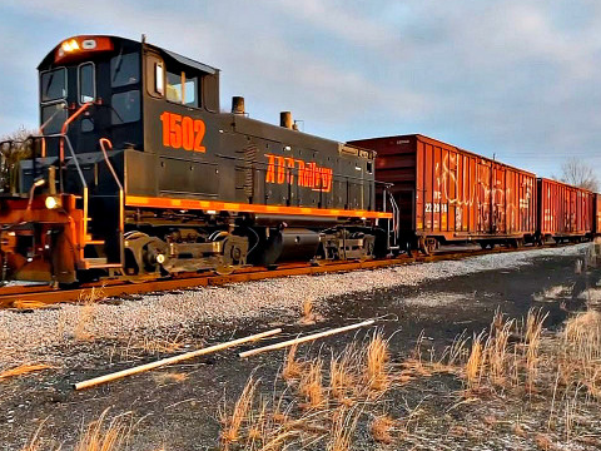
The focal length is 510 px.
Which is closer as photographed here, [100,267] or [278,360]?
[278,360]

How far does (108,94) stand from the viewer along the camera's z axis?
358 inches

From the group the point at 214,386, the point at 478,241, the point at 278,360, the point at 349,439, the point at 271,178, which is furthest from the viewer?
the point at 478,241

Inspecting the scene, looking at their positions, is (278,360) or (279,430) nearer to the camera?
(279,430)

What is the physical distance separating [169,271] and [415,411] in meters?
6.42

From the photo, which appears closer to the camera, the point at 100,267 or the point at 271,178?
the point at 100,267

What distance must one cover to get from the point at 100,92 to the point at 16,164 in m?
2.00

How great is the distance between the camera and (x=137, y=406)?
3750 mm

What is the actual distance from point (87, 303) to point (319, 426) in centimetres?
473

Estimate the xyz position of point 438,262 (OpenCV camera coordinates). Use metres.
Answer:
(4.32, 1.16, 15.72)

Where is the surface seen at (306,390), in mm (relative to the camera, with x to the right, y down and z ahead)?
(50, 1239, 3813)

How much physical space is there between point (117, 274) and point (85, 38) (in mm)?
4243

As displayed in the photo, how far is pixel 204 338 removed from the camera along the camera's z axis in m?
5.90

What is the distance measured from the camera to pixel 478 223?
20.0 metres

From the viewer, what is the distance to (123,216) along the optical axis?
7938 millimetres

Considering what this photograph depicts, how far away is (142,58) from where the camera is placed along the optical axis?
8650 millimetres

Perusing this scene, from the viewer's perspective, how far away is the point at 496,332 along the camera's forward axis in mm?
6143

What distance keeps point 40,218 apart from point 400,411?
6598 mm

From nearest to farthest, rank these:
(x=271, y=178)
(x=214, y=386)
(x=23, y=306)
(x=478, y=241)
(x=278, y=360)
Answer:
(x=214, y=386)
(x=278, y=360)
(x=23, y=306)
(x=271, y=178)
(x=478, y=241)

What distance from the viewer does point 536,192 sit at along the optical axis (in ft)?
84.9

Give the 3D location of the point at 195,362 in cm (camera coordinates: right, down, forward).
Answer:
(-100, 132, 493)

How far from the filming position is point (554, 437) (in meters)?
3.10

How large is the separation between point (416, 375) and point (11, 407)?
3207 mm
